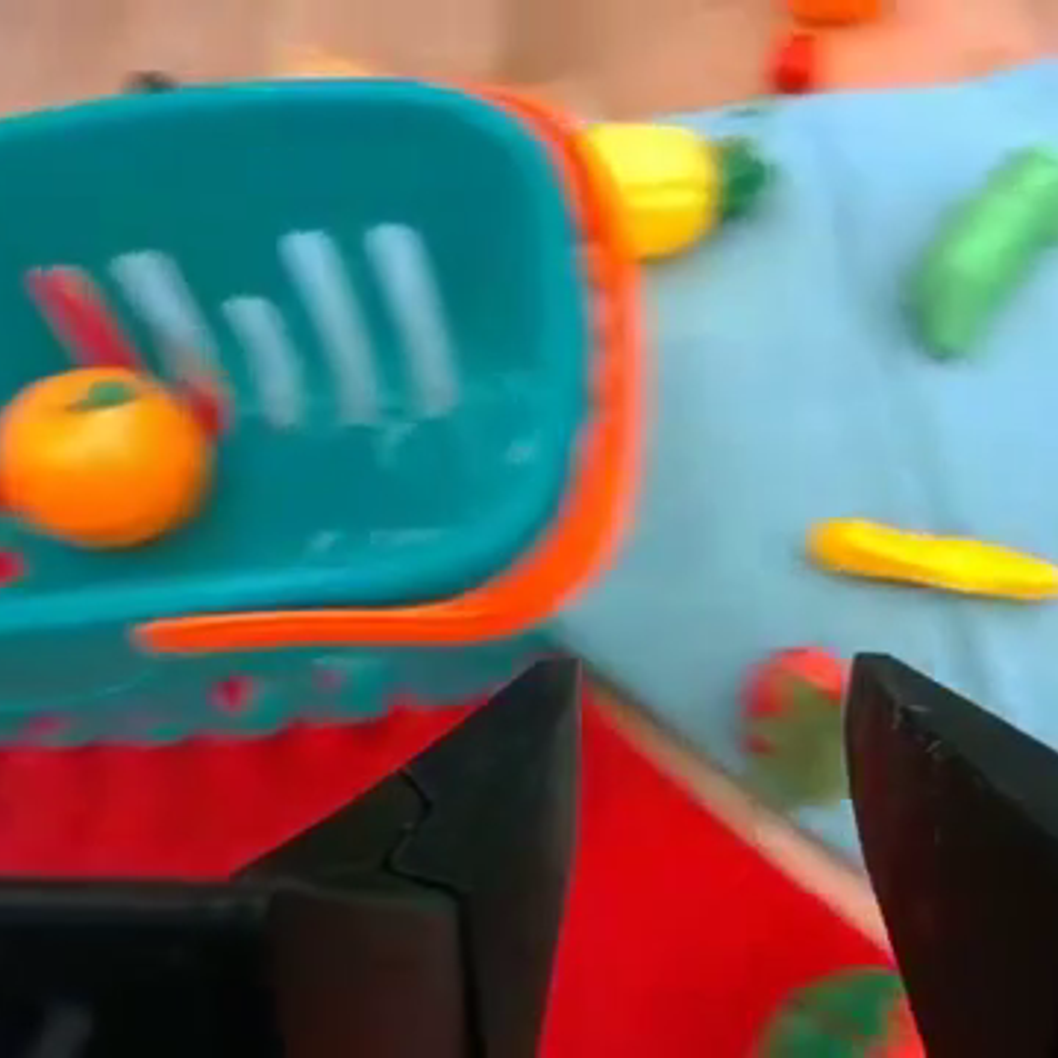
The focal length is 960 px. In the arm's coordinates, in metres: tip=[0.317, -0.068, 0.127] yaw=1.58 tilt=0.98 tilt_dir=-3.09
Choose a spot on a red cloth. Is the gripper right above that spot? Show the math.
Red cloth: pixel (700, 936)
Where the gripper would land: (704, 965)
Gap right in the image: about 0.000 m
Gap up in the image: about 0.006 m
Image right, in the arm's axes = (cos(yaw), sin(yaw)) = (cos(1.58), sin(1.58)) = (-0.009, 1.000)
Image up, in the arm's axes = (-sin(yaw), cos(yaw)) = (-1.000, -0.009)
Move = gap right * image right + gap up * image up = 0.000 * (-0.009, 1.000) + 0.006 * (-1.000, -0.009) = (-0.006, 0.000) m
Target = tip + move = (0.317, -0.068) + (-0.006, 0.000) = (0.311, -0.068) m
Length of the move = sqrt((-0.006)^2 + 0.000^2) = 0.006 m
Lined up (within 0.02 m)? 0.006 < 0.02, so yes
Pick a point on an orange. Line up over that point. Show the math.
Orange: pixel (98, 454)
Where the gripper would land: (704, 965)
Gap right in the image: about -0.161 m
Gap up in the image: about 0.127 m
Image right, in the arm's axes = (cos(yaw), sin(yaw)) = (cos(1.58), sin(1.58)) = (-0.009, 1.000)
Image up, in the arm's axes = (-sin(yaw), cos(yaw)) = (-1.000, -0.009)
Move = gap right * image right + gap up * image up = -0.161 * (-0.009, 1.000) + 0.127 * (-1.000, -0.009) = (-0.126, -0.162) m
Target = tip + move = (0.317, -0.068) + (-0.126, -0.162) = (0.191, -0.230) m
Length of the move = sqrt((-0.126)^2 + (-0.162)^2) = 0.205 m
Lined up already (within 0.02 m)? 0.205 >= 0.02, so no
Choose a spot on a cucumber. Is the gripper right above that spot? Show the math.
Cucumber: pixel (1012, 218)
Where the gripper would land: (704, 965)
Gap right in the image: about 0.113 m
Gap up in the image: about 0.216 m
Image right, in the arm's axes = (cos(yaw), sin(yaw)) = (cos(1.58), sin(1.58)) = (-0.009, 1.000)
Image up, in the arm's axes = (-sin(yaw), cos(yaw)) = (-1.000, -0.009)
Move = gap right * image right + gap up * image up = 0.113 * (-0.009, 1.000) + 0.216 * (-1.000, -0.009) = (-0.217, 0.111) m
Target = tip + move = (0.317, -0.068) + (-0.217, 0.111) = (0.100, 0.043) m
Length of the move = sqrt((-0.217)^2 + 0.111^2) = 0.244 m
Lined up (within 0.02 m)? 0.244 >= 0.02, so no
